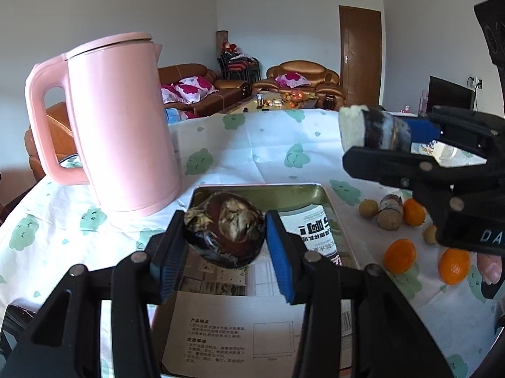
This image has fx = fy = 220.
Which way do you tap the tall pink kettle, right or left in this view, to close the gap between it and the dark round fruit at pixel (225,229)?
right
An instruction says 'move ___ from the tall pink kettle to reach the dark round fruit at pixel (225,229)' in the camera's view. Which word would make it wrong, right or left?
left
